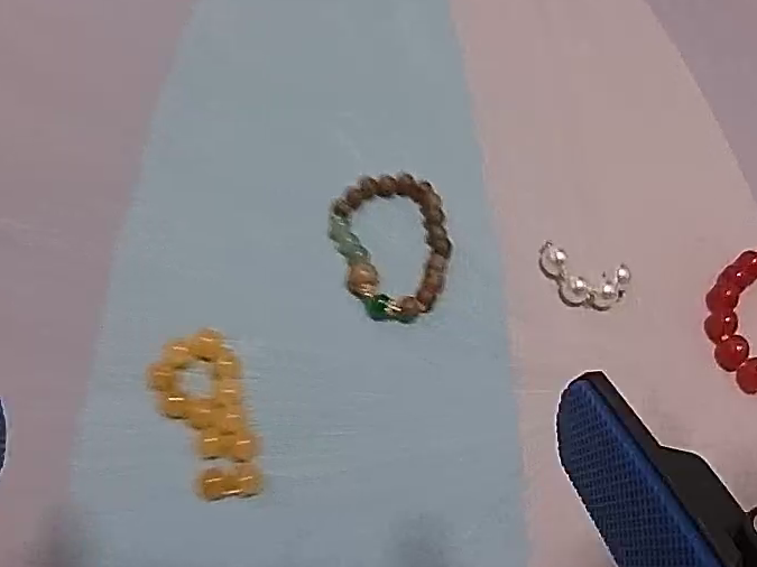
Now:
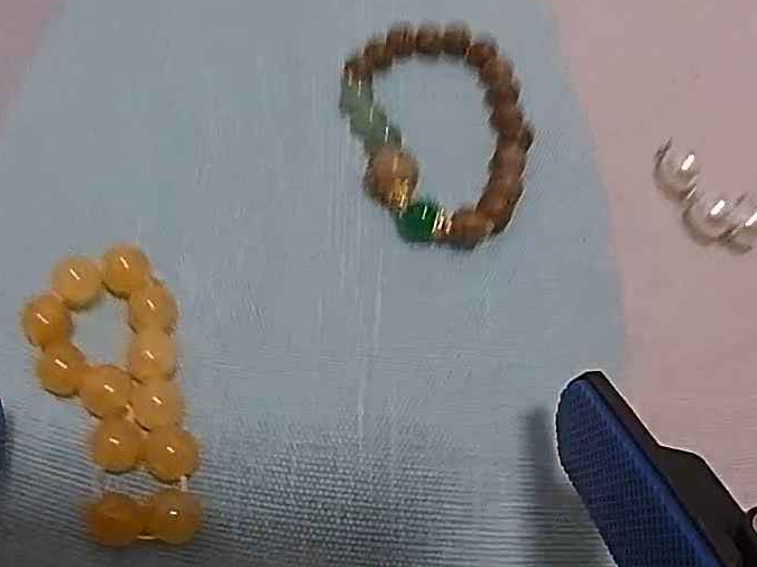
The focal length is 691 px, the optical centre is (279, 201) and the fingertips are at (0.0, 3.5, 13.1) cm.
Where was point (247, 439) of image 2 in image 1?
[285, 438]
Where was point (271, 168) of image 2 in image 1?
[289, 278]
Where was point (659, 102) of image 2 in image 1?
[552, 209]
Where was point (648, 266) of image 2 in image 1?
[534, 327]
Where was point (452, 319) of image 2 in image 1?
[401, 366]
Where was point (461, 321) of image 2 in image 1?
[406, 366]
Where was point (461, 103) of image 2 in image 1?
[407, 228]
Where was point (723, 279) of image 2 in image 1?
[589, 332]
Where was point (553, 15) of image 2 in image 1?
[476, 153]
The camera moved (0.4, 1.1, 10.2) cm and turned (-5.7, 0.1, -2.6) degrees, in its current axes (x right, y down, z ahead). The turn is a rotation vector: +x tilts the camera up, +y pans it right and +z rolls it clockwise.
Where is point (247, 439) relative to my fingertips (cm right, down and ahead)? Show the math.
Match in image 1: (285, 438)
Lens distortion: too large to triangulate
Estimated depth: about 12.4 cm
Right of the camera: about -0.6 cm
Down from the camera: about 4.5 cm
From the fingertips = (right, down, depth) - fingertips = (-0.6, 4.5, 12.4) - (0.0, 3.5, 13.1) = (-0.6, 1.0, -0.7) cm
Is that point where the fingertips would close? yes
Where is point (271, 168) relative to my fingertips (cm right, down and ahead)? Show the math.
Match in image 1: (289, 278)
Lens distortion: small
Corrected for the turn = (289, 278) rotated by (5.7, -0.1, 2.6) degrees = (286, 209)
Shift in y = 209 - 168 = 41 px
Pixels from centre = 209 - 201 = 8 px
Depth = (focal length * move down - pixels from centre * move ahead) / shift = (691 * 1.1 - 8 * 10.2) / 41 = (760.1 - 81.6) / 41 = 678.5 / 41 = 16.5 cm
Right of the camera = (x - centre x) * depth / focal length = (271 - 279) * 16.5 / 691 = -0.2 cm
Down from the camera = (y - centre y) * depth / focal length = (168 - 201) * 16.5 / 691 = -0.8 cm
From the fingertips = (right, down, depth) - fingertips = (-0.2, -0.8, 16.5) - (0.0, 3.5, 13.1) = (-0.2, -4.3, 3.4) cm
Is that point where the fingertips would close? no
